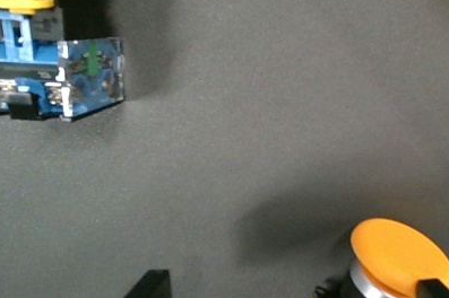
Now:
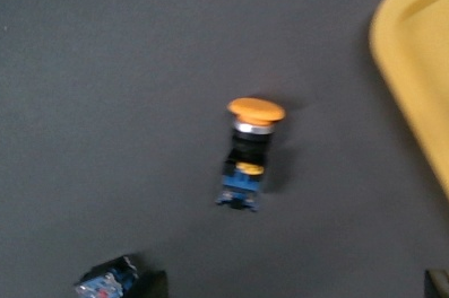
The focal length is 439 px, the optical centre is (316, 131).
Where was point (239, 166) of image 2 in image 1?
[2, 3]
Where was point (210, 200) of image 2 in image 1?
[29, 133]
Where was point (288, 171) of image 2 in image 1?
[169, 40]
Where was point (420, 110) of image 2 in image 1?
out of view
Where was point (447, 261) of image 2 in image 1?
out of view
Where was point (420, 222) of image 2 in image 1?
out of view
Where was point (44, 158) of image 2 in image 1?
out of view
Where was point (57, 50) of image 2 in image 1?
out of view
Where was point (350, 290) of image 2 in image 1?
hidden
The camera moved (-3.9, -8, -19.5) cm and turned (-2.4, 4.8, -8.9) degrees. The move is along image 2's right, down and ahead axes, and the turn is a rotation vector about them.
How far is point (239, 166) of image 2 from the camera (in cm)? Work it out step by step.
Same point in image 1: (2, 3)
Lens distortion: small
With the camera's turn undone = (2, 3) rotated by (2.4, -4.8, 8.9) degrees = (-35, -81)
Shift in x = -35 - 239 = -274 px
Pixels from centre = -35 - 316 = -351 px
Depth = (focal length × move right - pixels from centre × move ahead) / shift = (439 × (-3.9) - (-351) × (-19.5)) / (-274) = (-1712.1 - 6844.5) / (-274) = -8556.6 / (-274) = 31.2 cm
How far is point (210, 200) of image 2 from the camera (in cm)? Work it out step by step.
Same point in image 1: (29, 133)
Lens distortion: small
With the camera's turn undone = (29, 133) rotated by (2.4, -4.8, 8.9) degrees = (-23, 64)
Shift in x = -23 - 210 = -233 px
Pixels from centre = -23 - 316 = -339 px
Depth = (focal length × move right - pixels from centre × move ahead) / shift = (439 × (-3.9) - (-339) × (-19.5)) / (-233) = (-1712.1 - 6610.5) / (-233) = -8322.6 / (-233) = 35.7 cm
